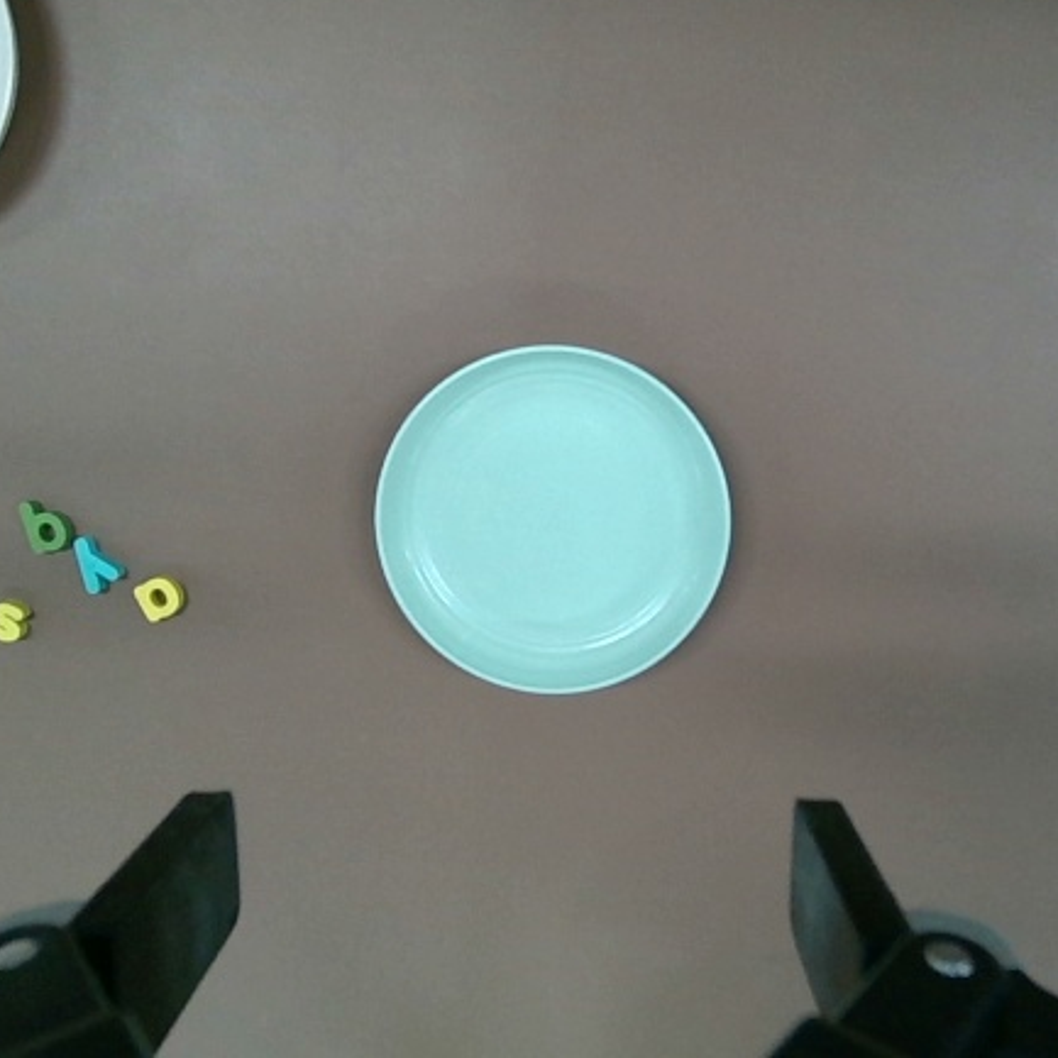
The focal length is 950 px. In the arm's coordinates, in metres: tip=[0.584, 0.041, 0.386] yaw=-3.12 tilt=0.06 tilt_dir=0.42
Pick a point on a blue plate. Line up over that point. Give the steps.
Blue plate: pixel (555, 502)
Spot straight below the gripper: (597, 485)
Error right in the picture ≈ -0.024 m
Error up in the picture ≈ -0.010 m
Picture right, in the arm's axes = (cos(yaw), sin(yaw)) = (cos(-3.12), sin(-3.12)) = (-1.000, -0.022)
Picture up, in the arm's axes = (-sin(yaw), cos(yaw)) = (0.022, -1.000)
Move = error right * picture right + error up * picture up = -0.024 * (-1.000, -0.022) + (-0.010) * (0.022, -1.000) = (0.024, 0.011) m
Target = tip + move = (0.584, 0.041) + (0.024, 0.011) = (0.608, 0.052) m
Distance to move = sqrt(0.024^2 + 0.011^2) = 0.026 m
Lined up before moving (within 0.02 m)? 0.026 >= 0.02, so no
